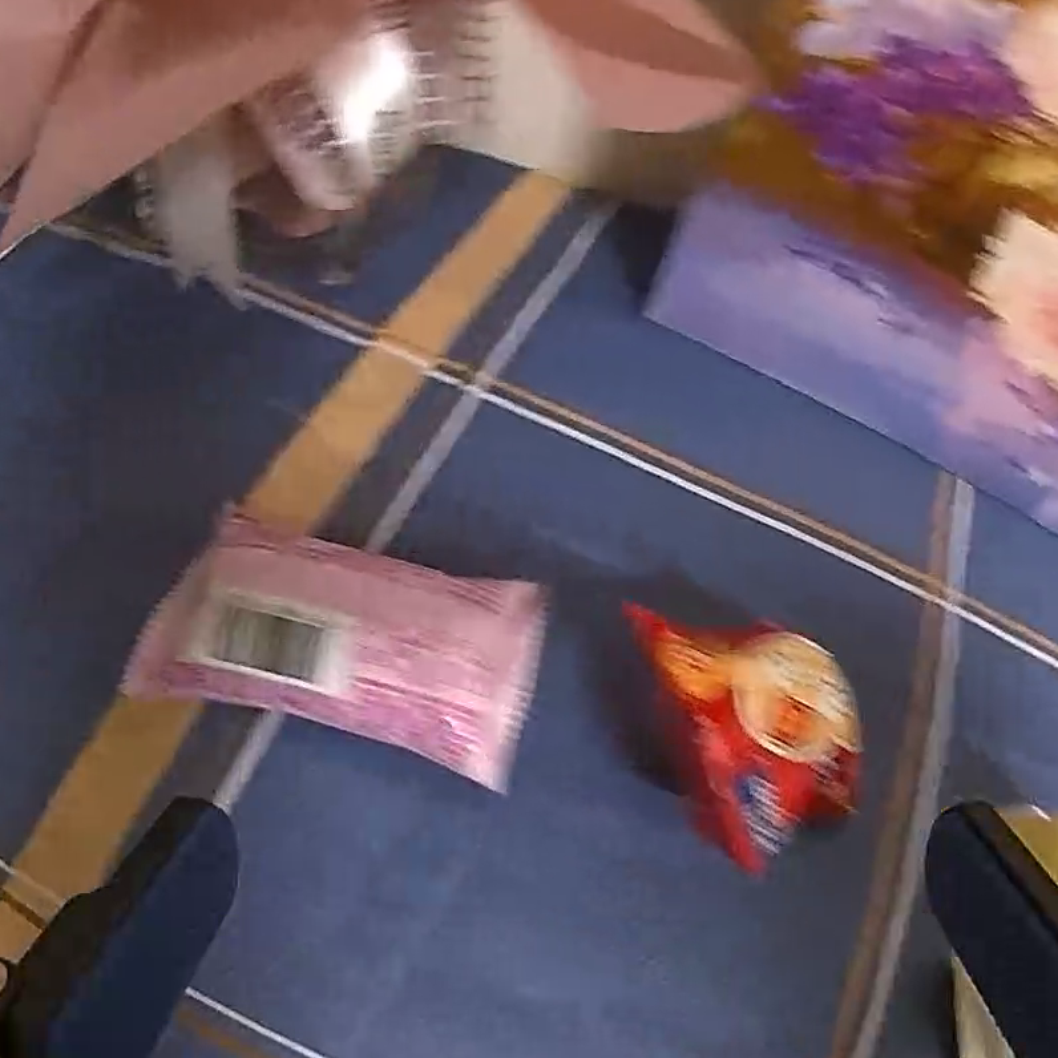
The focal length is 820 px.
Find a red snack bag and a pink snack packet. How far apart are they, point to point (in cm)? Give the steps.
Red snack bag: pixel (754, 725), depth ≈ 19.5 cm
Pink snack packet: pixel (348, 661), depth ≈ 19.5 cm
Offset across the image ≈ 10.1 cm
Depth offset = 19.5 - 19.5 = 0.0 cm
Distance = √(offset across the image² + depth offset²) = √(10.1² + 0.0²) = 10.1 cm
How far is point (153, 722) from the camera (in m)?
0.205
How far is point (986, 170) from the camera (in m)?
0.242
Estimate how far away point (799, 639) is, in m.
0.208
